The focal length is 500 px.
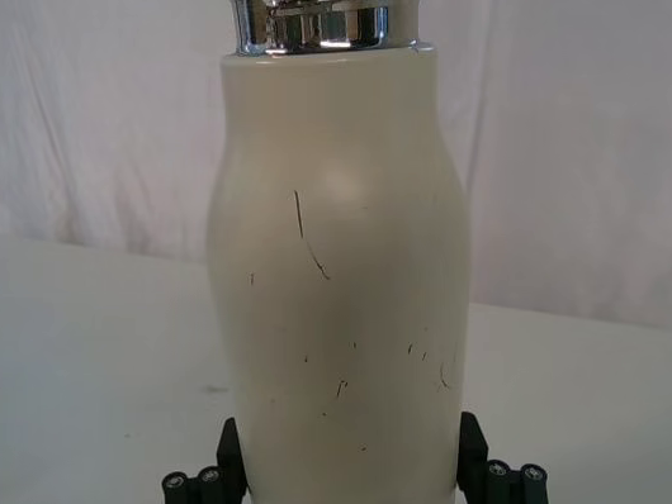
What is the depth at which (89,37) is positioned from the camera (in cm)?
54.3

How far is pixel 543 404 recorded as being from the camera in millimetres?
296

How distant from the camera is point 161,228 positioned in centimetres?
60.9

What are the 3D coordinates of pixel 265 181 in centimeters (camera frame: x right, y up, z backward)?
(-1.5, 1.5, -10.7)

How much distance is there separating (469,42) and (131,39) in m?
0.349

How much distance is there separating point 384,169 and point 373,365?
0.046 m

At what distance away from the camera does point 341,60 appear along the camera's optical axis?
97mm

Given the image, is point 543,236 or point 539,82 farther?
point 543,236

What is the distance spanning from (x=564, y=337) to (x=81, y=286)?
1.482 feet

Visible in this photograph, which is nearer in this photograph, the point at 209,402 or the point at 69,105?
the point at 209,402

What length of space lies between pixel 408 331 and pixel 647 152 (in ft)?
1.083

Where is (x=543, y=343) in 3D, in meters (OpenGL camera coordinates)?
(0.147, -0.066, -0.353)

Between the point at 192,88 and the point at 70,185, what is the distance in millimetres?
259

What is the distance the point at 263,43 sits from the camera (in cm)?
10.3

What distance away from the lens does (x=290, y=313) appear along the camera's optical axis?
0.113 m

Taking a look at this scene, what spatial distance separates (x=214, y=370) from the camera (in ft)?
1.161

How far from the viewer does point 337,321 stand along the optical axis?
0.112 meters

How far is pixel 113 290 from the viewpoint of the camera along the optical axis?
49.4cm

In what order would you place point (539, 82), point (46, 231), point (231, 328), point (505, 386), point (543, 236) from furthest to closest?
point (46, 231), point (543, 236), point (539, 82), point (505, 386), point (231, 328)

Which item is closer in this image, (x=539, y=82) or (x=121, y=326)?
(x=539, y=82)

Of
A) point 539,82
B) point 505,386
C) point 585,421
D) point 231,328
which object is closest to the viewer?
point 231,328

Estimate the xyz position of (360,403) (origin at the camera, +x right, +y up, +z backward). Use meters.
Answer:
(0.006, -0.037, -0.122)

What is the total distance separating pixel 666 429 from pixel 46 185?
726mm
